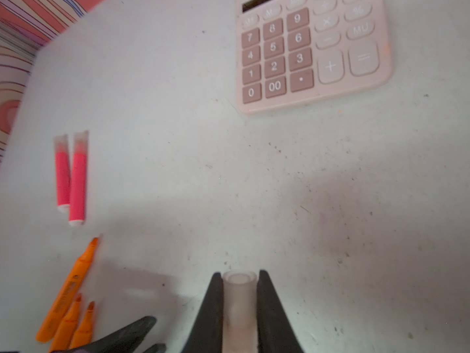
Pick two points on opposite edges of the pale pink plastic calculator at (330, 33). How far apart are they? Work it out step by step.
Physical span ≈ 12.2 cm
Edge pixels: (236, 37), (387, 31)
Span in the image = √((387 − 236)² + (37 − 31)²) = 151 px
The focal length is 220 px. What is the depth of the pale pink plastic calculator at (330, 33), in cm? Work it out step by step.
Depth = focal length × physical span / span in the image = 220 × 12.2 / 151 = 17.8 cm
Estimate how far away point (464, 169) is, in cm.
12.5
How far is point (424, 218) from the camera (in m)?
0.128
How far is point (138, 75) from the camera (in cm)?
31.7
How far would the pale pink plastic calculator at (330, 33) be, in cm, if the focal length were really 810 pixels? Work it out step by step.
Depth = focal length × physical span / span in the image = 810 × 12.2 / 151 = 65.4 cm
